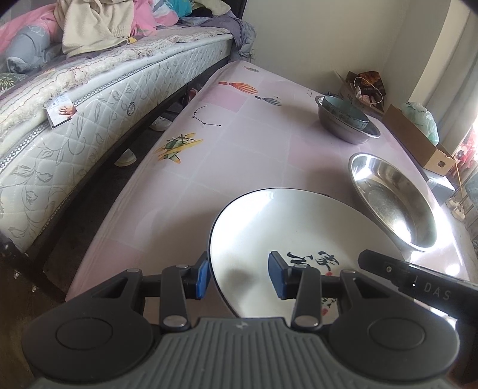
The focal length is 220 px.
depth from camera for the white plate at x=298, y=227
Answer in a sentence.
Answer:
It's about 203 mm away.
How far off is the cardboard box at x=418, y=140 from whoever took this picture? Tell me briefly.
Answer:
747 mm, roughly.
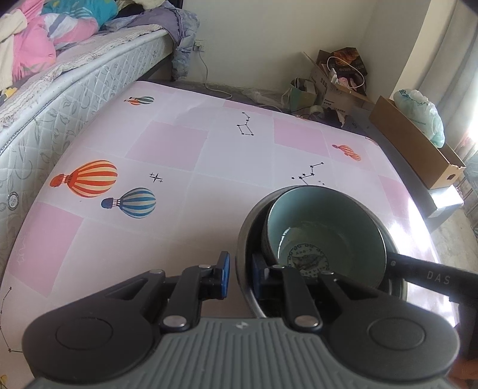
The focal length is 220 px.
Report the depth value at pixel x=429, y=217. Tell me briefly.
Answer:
Around 530 mm.
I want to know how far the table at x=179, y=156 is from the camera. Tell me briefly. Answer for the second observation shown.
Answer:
Maybe 284 mm.
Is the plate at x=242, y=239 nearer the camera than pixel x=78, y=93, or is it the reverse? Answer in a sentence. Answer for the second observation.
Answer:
That would be the plate at x=242, y=239.
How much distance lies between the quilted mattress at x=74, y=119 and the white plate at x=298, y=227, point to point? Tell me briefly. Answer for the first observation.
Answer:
roughly 478 mm
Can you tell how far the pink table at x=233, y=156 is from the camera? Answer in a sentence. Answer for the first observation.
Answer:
That's 290 mm.
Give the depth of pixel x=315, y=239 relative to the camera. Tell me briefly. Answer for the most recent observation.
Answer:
196 mm or so.
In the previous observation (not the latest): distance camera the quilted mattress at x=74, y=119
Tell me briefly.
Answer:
Roughly 351 mm.
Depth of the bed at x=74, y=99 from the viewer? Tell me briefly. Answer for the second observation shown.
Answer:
Close to 476 mm.
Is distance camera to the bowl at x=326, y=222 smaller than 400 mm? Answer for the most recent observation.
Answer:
yes
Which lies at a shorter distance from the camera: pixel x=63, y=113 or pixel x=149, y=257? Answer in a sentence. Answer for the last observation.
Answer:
Pixel x=149, y=257 is nearer.
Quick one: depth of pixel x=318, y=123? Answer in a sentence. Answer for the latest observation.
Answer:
I'd estimate 430 mm.
